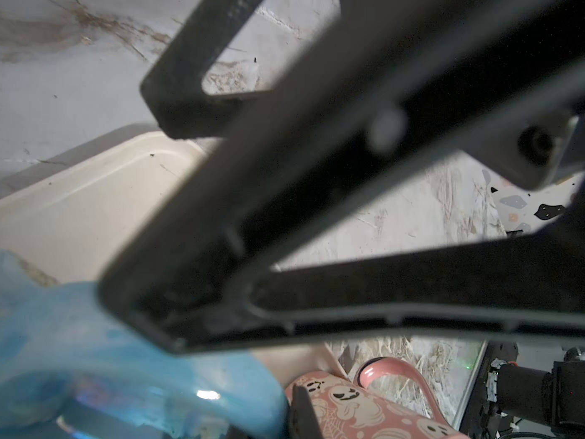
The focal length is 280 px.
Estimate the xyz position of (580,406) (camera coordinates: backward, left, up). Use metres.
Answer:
(-0.318, -0.322, -0.196)

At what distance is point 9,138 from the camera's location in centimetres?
14.9

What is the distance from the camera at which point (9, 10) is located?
0.526ft

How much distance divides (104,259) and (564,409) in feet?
1.628

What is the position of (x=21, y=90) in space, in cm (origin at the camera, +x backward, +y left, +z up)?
(-15.6, 15.1, 6.6)

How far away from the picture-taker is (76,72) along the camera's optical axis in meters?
0.174

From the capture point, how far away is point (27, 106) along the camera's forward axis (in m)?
0.156

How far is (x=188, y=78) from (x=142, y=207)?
0.126 metres

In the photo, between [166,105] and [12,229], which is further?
[12,229]

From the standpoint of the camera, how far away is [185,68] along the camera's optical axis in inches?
2.96

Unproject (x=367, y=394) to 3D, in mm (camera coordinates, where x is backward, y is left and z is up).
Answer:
(-184, -50, -110)

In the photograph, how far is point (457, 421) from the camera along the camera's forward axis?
0.358 m

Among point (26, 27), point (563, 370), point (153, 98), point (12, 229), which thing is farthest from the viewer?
point (563, 370)

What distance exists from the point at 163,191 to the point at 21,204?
0.236 feet

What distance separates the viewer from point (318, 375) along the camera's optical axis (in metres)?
0.218

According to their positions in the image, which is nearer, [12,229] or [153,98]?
[153,98]

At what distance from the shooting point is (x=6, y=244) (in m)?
0.137

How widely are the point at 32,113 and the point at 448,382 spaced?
0.474 metres

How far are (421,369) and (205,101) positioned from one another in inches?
14.23

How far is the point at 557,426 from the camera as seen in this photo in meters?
0.336

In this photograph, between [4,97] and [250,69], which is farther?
[250,69]

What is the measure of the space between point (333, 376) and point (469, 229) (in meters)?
0.355

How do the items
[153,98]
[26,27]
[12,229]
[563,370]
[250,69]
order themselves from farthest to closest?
[563,370] > [250,69] > [26,27] > [12,229] > [153,98]
